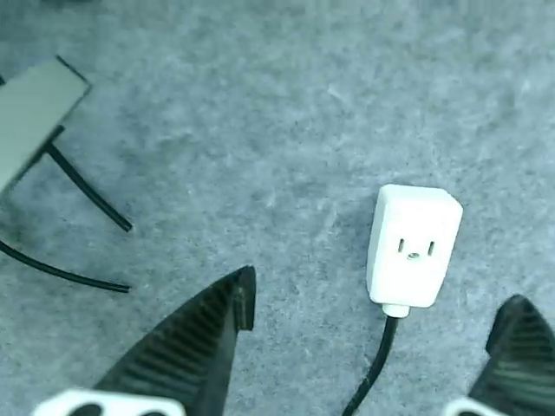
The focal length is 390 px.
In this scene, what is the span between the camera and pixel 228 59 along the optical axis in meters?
0.153

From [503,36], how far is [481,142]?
4.0 centimetres

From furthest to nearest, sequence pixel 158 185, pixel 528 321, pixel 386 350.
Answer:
pixel 386 350 > pixel 158 185 > pixel 528 321

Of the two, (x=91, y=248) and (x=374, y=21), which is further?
(x=91, y=248)

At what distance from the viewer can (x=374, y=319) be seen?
0.196m

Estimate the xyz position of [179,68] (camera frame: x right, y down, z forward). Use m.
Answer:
(-0.043, -0.055, 0.154)

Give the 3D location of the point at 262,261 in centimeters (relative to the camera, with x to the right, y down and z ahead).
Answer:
(-1.2, 2.5, 18.5)

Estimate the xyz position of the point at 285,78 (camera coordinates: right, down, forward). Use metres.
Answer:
(-0.001, -0.052, 0.155)

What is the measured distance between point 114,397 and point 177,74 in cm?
12.0

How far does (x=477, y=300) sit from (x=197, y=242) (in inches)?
5.40

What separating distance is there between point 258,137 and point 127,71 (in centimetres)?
5.8

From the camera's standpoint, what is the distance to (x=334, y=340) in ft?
0.661

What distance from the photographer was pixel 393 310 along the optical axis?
175 millimetres

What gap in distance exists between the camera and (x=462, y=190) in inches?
6.66

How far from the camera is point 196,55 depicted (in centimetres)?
15.3

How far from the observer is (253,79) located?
0.509 feet

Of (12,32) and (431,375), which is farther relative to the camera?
(431,375)

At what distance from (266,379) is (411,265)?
10.8cm

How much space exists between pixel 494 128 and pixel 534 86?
21 millimetres

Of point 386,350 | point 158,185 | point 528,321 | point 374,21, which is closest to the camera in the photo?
point 528,321

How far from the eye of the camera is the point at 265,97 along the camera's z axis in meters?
0.158

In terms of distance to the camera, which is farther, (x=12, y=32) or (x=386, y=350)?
(x=386, y=350)

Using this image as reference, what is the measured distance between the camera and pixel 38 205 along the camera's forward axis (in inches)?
6.98
